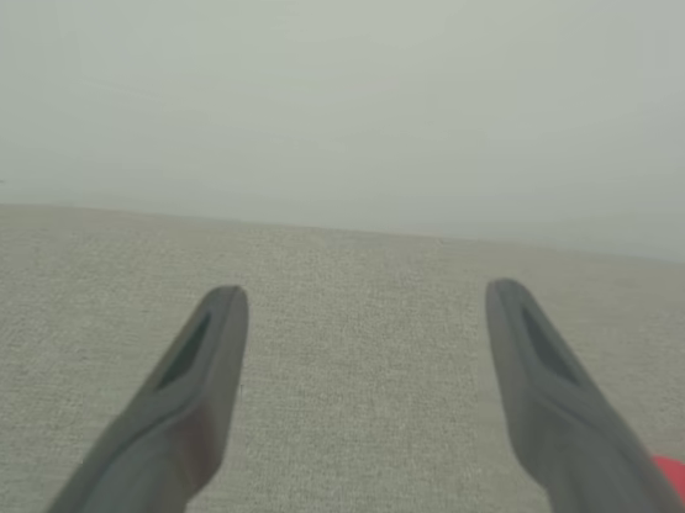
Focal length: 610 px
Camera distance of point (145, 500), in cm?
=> Around 7.1 centimeters
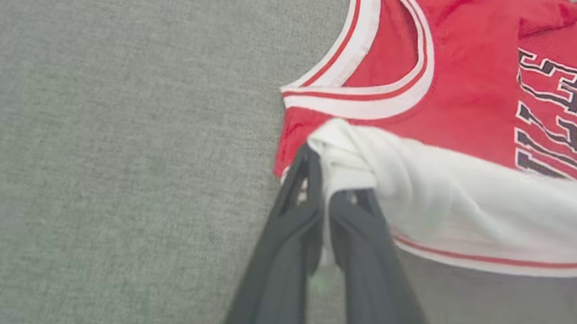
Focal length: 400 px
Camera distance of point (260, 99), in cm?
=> Around 23.3 centimeters
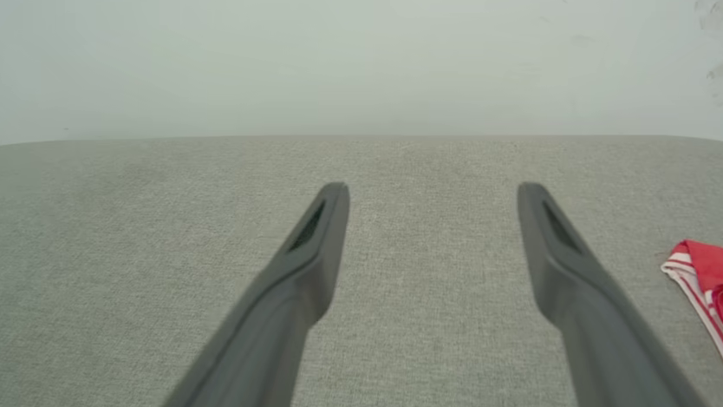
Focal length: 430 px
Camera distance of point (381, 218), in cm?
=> Around 36.8 centimeters
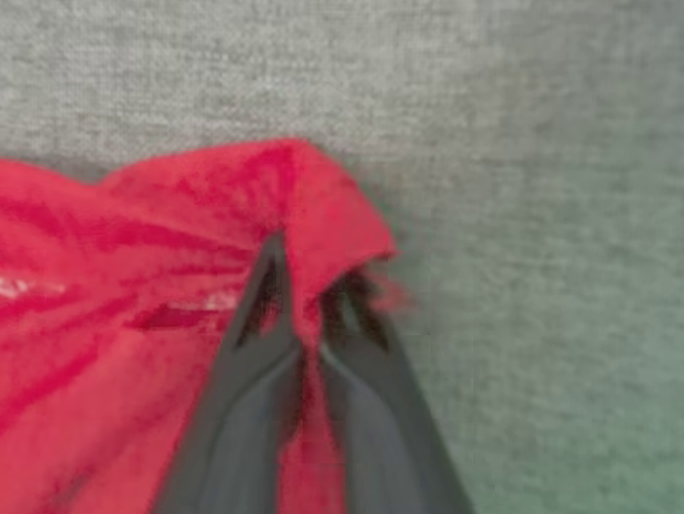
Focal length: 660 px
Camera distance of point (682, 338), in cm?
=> Around 8.4 centimeters
